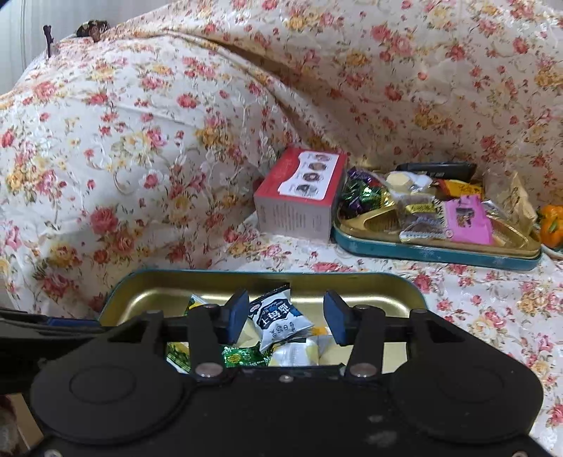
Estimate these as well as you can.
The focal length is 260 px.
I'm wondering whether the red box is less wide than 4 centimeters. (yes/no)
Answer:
no
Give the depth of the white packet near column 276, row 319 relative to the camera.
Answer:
roughly 21.2 centimeters
